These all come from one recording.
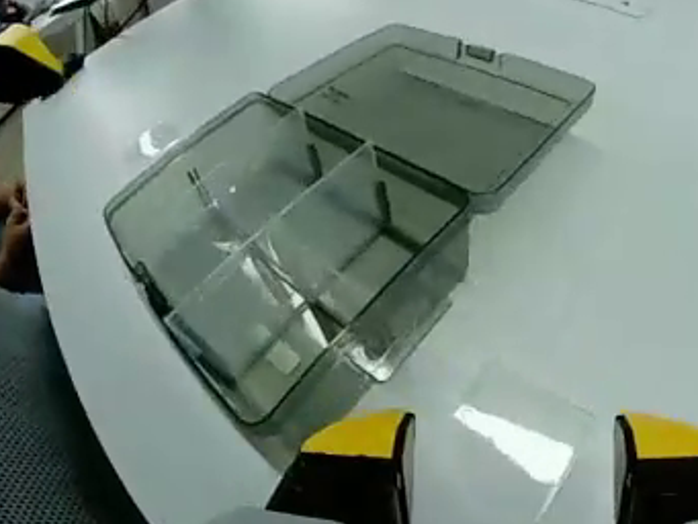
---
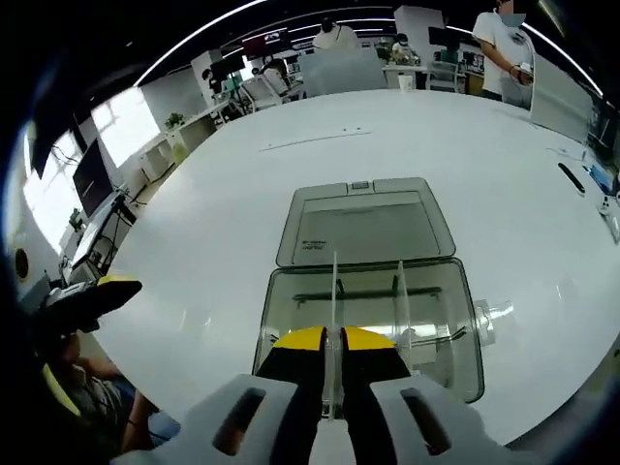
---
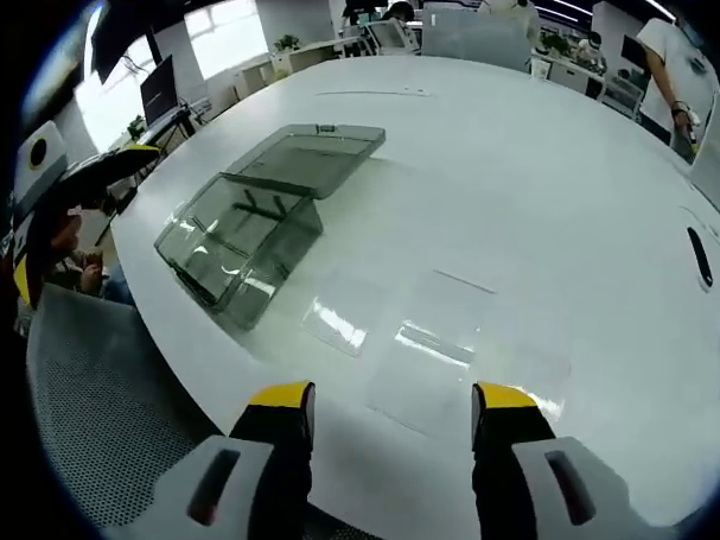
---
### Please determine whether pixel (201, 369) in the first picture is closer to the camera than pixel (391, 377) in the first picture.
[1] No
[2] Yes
2

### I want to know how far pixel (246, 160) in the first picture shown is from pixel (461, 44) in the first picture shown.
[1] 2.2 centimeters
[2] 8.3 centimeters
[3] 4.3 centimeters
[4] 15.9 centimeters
4

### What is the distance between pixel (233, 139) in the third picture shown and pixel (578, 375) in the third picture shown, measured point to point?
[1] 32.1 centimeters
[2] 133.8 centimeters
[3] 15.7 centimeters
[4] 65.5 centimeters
4

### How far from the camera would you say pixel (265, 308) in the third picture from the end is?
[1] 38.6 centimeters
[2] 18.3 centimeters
2

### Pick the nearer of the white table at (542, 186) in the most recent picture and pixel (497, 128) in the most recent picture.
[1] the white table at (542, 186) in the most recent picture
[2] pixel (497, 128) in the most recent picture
1

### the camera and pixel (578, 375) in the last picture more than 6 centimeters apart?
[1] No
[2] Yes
2

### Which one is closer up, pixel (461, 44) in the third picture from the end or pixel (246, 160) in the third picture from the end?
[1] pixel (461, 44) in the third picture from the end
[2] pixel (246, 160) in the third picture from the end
2

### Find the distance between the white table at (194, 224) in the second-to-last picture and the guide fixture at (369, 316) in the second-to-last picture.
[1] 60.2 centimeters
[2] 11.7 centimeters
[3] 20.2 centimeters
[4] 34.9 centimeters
4

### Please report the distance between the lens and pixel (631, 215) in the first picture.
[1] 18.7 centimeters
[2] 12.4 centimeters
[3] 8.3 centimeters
1

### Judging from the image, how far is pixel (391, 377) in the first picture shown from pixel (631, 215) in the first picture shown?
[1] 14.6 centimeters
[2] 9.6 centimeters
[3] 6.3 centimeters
1

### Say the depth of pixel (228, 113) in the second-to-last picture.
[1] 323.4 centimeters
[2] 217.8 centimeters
1

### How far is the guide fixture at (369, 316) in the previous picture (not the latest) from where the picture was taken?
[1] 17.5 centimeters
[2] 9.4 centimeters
1

